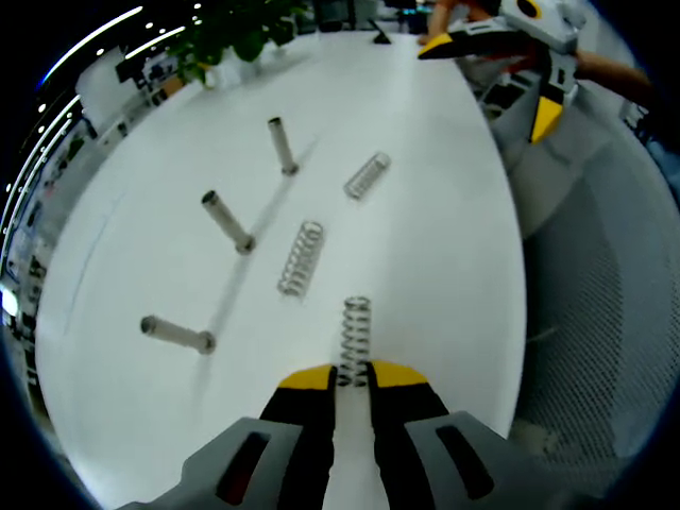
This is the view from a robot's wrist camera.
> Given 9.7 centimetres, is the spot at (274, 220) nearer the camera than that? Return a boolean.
False
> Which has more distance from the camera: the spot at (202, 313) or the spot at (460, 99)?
The spot at (460, 99).
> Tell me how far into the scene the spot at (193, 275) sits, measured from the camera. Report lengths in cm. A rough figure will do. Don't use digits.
Sixteen centimetres.
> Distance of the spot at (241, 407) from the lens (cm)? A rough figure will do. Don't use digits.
Eleven centimetres.
